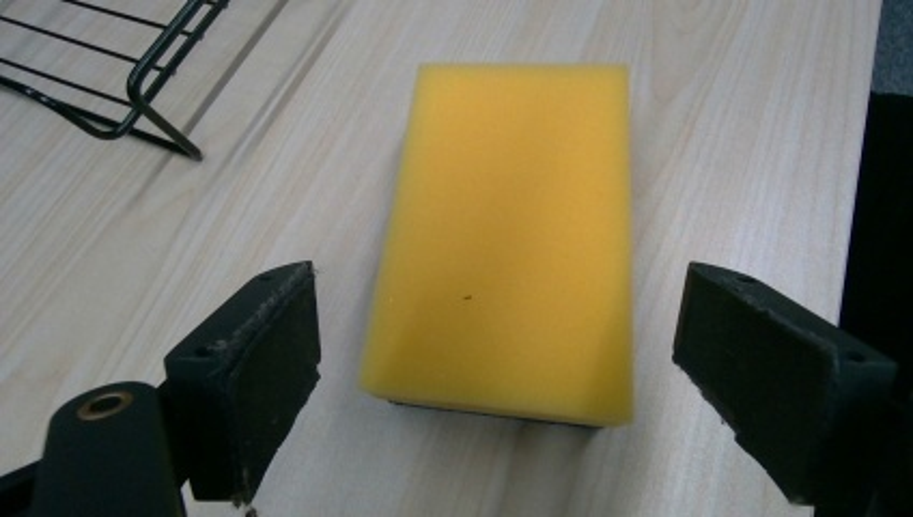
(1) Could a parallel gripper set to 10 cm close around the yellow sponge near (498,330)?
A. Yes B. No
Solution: A.
